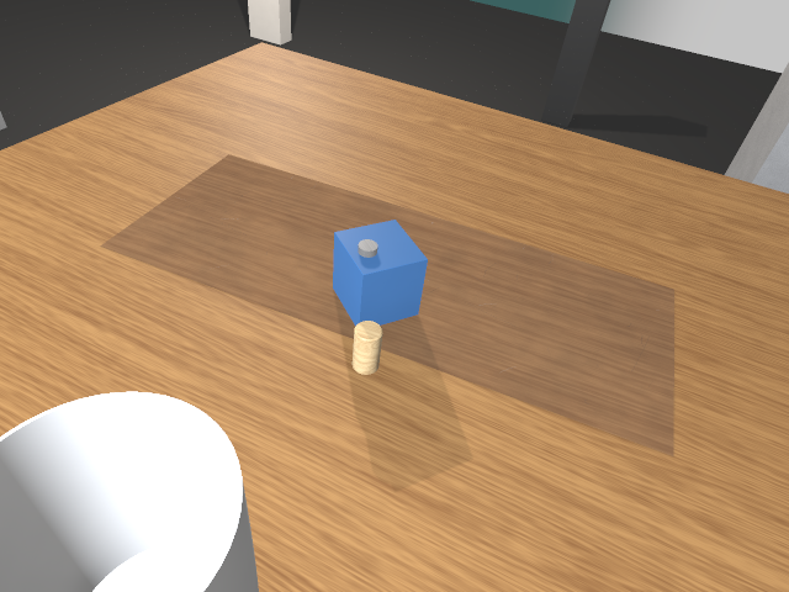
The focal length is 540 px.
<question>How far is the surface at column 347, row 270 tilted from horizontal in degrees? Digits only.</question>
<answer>90</answer>
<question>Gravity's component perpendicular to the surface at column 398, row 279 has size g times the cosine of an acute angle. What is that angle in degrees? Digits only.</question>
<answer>90</answer>
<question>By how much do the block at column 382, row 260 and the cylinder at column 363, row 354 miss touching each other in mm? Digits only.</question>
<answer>31</answer>
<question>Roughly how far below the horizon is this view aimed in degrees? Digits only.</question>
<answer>42</answer>
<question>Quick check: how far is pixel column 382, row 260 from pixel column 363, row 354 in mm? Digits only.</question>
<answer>94</answer>
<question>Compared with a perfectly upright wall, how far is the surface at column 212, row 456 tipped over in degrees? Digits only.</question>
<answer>0</answer>
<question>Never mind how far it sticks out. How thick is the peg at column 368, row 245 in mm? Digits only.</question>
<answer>19</answer>
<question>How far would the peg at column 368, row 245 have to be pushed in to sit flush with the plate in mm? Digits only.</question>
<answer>8</answer>
